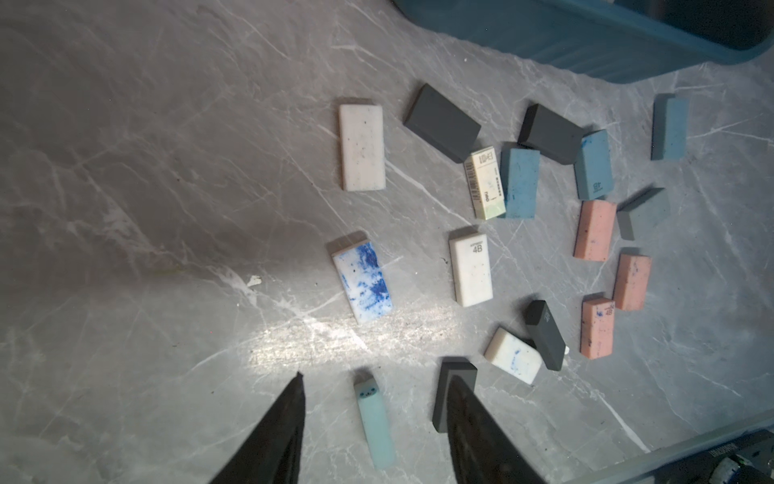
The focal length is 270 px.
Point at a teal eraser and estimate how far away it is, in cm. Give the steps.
Position in the image: (670, 106)
Endpoints: (653, 127), (686, 128)
Size in pixels = sqrt((686 - 653)^2 + (128 - 127)^2) = 33 px
Physical size ≈ 2.6 cm
Depth = focal length * physical size / size in pixels = 270 * 2.6 / 33 = 21.3 cm
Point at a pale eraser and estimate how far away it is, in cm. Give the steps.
Position in the image: (361, 122)
Endpoints: (341, 148), (384, 146)
Size in pixels = sqrt((384 - 341)^2 + (148 - 146)^2) = 43 px
Physical size ≈ 2.4 cm
Depth = focal length * physical size / size in pixels = 270 * 2.4 / 43 = 15.1 cm
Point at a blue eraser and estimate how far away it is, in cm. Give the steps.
Position in the image: (592, 165)
Endpoints: (588, 135), (597, 198)
Size in pixels = sqrt((597 - 588)^2 + (198 - 135)^2) = 64 px
Physical size ≈ 4.5 cm
Depth = focal length * physical size / size in pixels = 270 * 4.5 / 64 = 19.0 cm
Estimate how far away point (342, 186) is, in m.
0.16
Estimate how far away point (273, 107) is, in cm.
14.8
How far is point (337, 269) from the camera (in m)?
0.16
